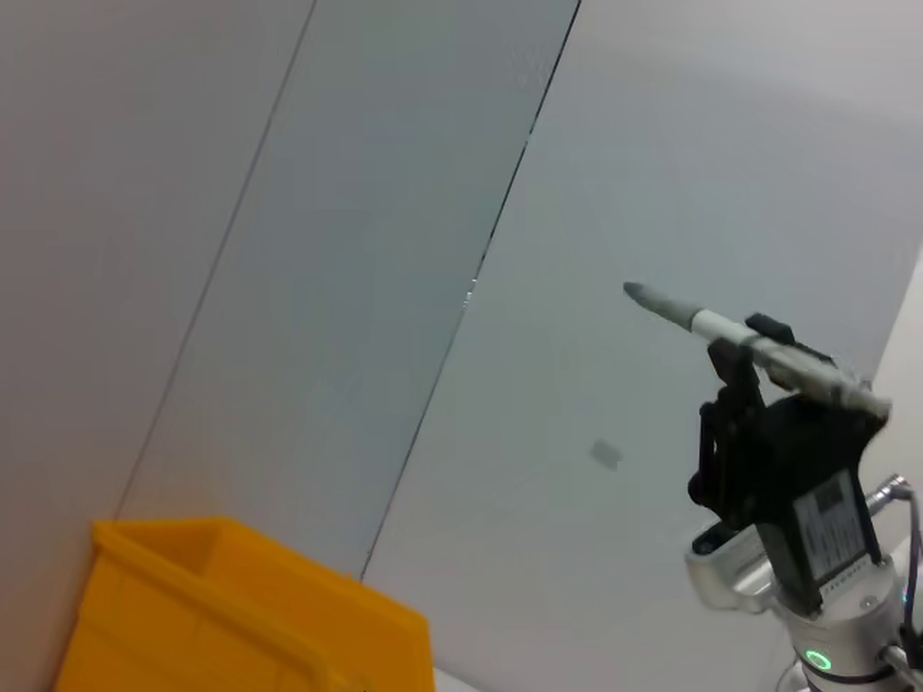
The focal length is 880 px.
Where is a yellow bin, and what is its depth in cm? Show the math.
Location: (196, 606)
Opposite edges: (81, 605), (401, 605)
Size in pixels = 401 - 81 = 320 px
Physical size ≈ 20.6 cm
Distance from the camera = focal length * physical size / size in pixels = 880 * 20.6 / 320 = 56.6 cm
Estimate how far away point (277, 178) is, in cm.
60.2
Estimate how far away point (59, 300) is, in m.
0.471
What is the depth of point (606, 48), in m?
0.942
